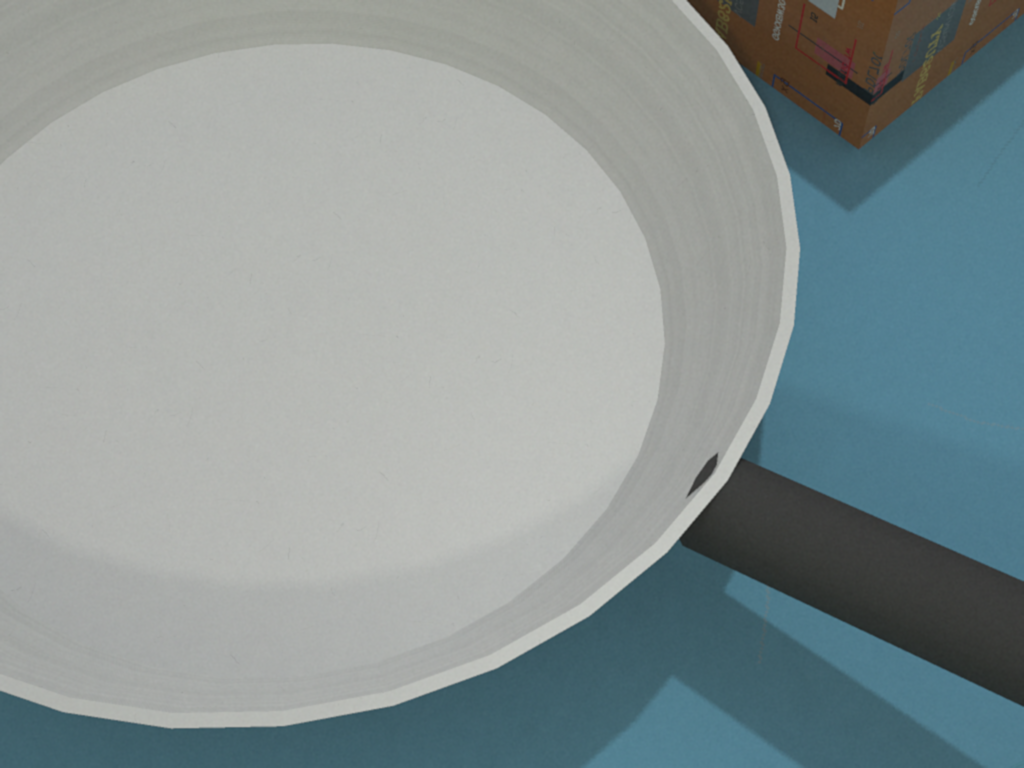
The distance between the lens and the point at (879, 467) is 39.7 cm.
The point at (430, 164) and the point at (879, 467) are 14.0 cm apart.
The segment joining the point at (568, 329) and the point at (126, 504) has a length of 11.3 cm.
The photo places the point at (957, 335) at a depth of 41.7 cm.
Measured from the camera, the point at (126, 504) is 38.7 cm away.
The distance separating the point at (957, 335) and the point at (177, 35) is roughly 22.1 cm.
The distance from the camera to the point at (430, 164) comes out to 44.1 cm.
